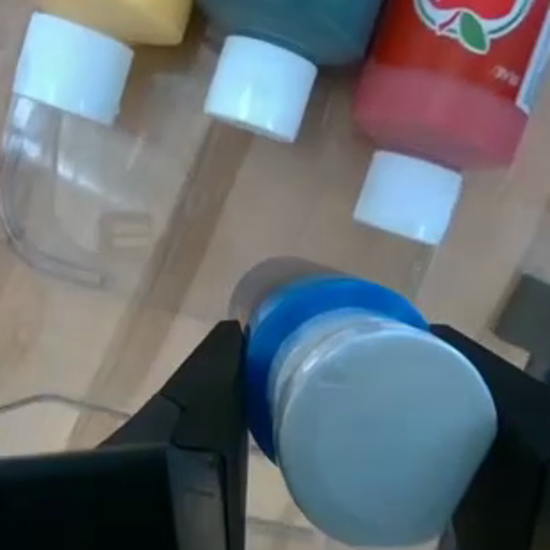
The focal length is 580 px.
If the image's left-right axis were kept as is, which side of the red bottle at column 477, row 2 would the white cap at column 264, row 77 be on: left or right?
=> left
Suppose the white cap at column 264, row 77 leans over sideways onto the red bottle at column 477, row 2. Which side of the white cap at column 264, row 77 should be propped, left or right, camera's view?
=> right
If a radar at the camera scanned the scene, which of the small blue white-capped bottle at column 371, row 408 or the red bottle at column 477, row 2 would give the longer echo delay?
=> the red bottle
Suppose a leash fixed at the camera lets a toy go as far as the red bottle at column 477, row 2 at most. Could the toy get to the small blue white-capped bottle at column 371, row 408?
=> yes
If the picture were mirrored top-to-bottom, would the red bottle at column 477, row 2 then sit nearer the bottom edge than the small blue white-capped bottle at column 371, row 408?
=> yes
